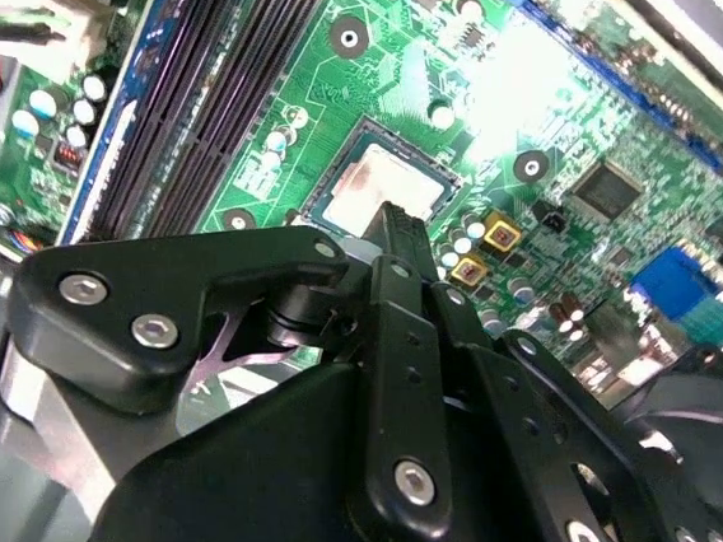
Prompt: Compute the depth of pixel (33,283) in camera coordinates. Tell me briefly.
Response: It's 0.067 metres away.

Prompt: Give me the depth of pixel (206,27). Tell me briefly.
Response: About 0.144 metres from the camera.

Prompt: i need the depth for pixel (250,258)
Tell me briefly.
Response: Close to 0.097 metres.

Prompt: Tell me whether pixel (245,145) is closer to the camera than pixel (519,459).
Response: no

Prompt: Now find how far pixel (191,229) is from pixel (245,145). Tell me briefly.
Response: Roughly 0.037 metres.

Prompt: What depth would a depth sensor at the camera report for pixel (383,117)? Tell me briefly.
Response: Around 0.164 metres.

